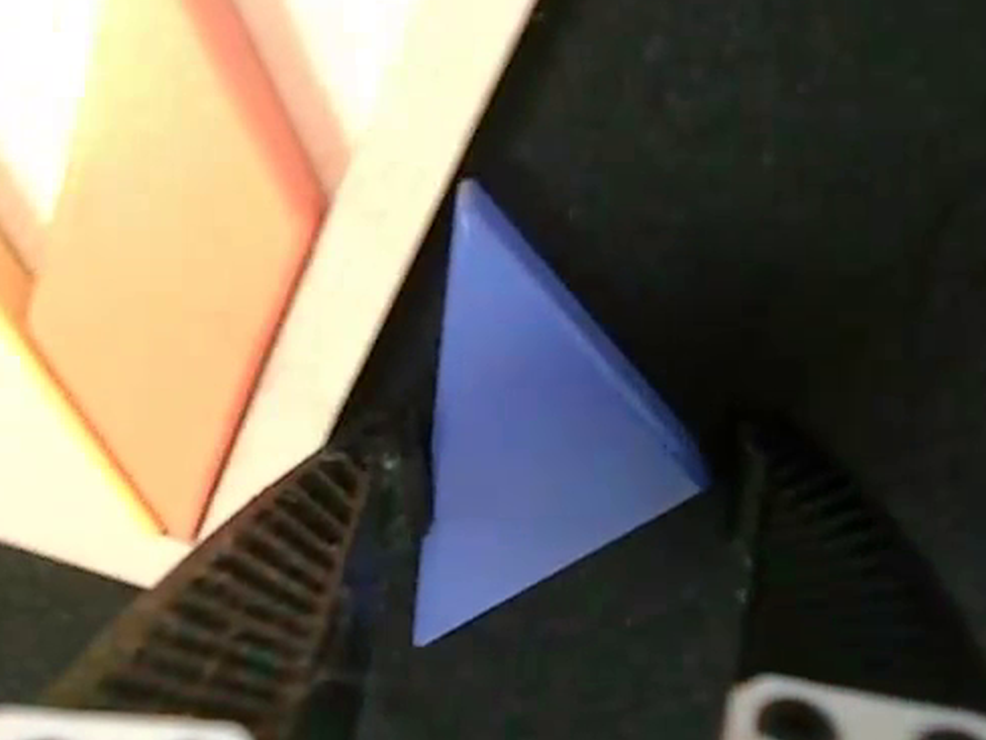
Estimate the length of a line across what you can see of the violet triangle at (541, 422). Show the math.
True span: about 3.3 cm
Endpoints: (434, 412), (692, 437)
Span in the image = sqrt((692 - 434)^2 + (437 - 412)^2) = 259 px
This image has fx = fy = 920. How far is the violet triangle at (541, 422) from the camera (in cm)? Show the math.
Depth = focal length * true span / span in the image = 920 * 3.3 / 259 = 11.7 cm
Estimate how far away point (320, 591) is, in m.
0.094
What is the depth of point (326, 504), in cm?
10.5
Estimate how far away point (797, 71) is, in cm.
9.1
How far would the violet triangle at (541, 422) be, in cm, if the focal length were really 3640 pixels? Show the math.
Depth = focal length * true span / span in the image = 3640 * 3.3 / 259 = 46.4 cm
